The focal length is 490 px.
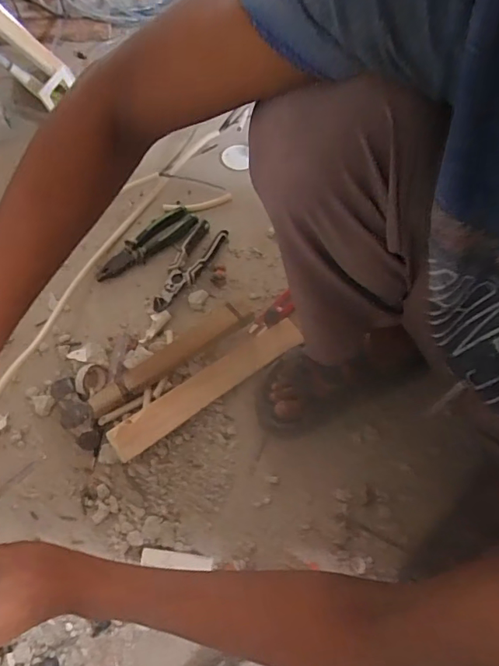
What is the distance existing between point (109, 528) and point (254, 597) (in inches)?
12.48

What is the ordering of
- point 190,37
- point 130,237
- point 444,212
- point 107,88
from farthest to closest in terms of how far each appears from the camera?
point 130,237 > point 107,88 > point 190,37 > point 444,212

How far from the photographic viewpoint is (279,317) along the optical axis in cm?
73.3

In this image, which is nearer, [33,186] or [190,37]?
[190,37]

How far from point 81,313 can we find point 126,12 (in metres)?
0.704

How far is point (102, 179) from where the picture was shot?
0.376m

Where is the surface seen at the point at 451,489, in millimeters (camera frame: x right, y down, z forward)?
(258, 200, 621)

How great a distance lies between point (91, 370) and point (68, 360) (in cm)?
5.3

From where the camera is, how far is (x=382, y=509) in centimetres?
62.3

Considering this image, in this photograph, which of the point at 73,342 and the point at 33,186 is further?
the point at 73,342

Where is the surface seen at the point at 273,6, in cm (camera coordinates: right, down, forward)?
(1.2, -16.2, 24.1)

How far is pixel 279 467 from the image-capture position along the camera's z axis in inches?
25.63

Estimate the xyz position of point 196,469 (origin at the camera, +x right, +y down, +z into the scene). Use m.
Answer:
(-0.071, 0.182, 0.646)

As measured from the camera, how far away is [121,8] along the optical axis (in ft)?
3.364

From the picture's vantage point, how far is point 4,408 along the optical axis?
0.681 meters

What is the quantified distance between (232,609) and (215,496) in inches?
10.94

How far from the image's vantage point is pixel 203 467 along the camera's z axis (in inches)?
25.48

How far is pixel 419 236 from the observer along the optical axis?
336mm

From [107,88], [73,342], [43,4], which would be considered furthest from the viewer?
[43,4]

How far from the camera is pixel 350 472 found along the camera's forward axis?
645mm

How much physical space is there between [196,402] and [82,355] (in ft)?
0.596

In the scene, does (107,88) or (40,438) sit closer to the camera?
(107,88)
